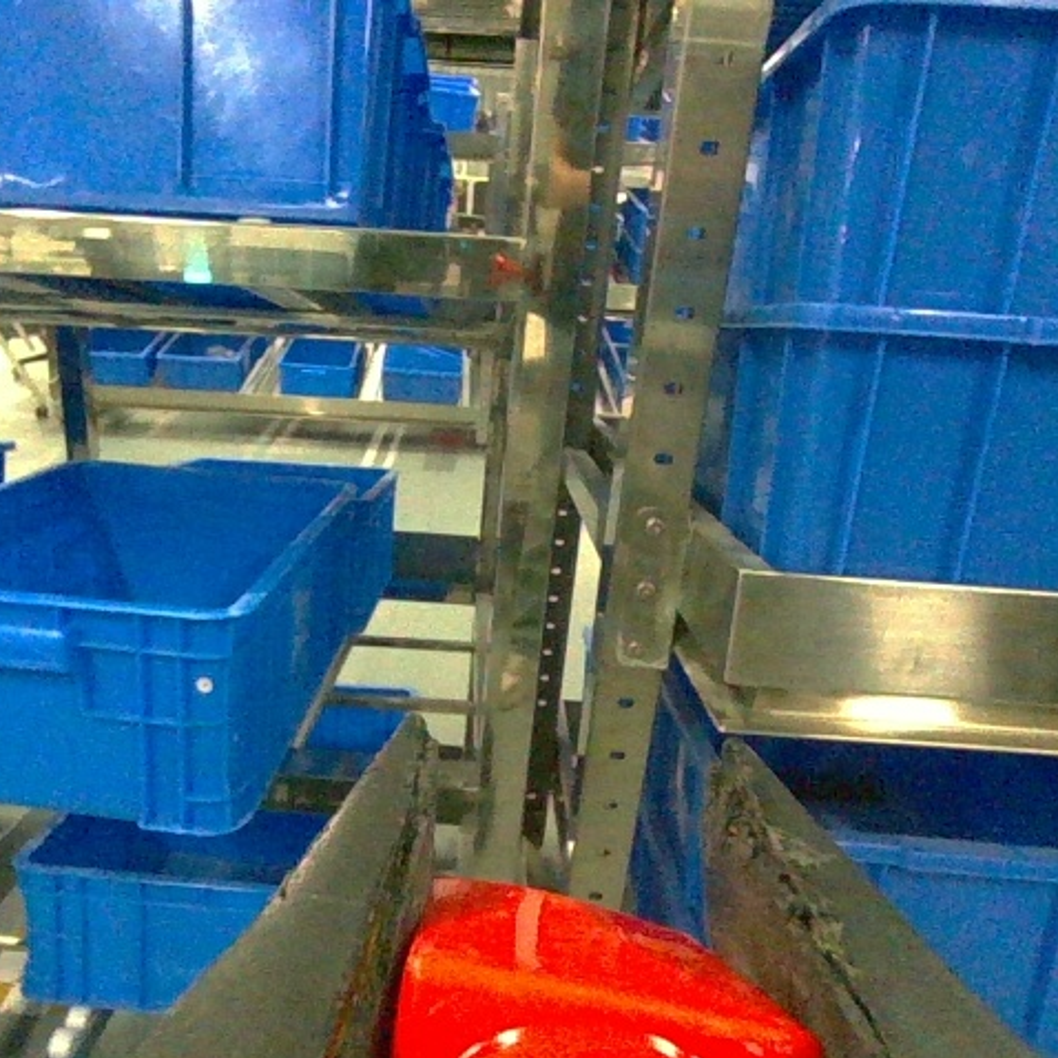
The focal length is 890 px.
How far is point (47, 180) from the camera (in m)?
0.60
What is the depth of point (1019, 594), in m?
0.51
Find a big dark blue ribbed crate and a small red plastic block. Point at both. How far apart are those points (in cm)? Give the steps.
Big dark blue ribbed crate: at (946, 448), depth ≈ 50.0 cm
Small red plastic block: at (523, 974), depth ≈ 7.0 cm
Gap across the image ≈ 29.3 cm
Depth gap = 50.0 - 7.0 = 43.0 cm
Straight-line distance = √(gap across the image² + depth gap²) = √(29.3² + 43.0²) = 52.0 cm
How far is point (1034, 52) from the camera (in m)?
0.45
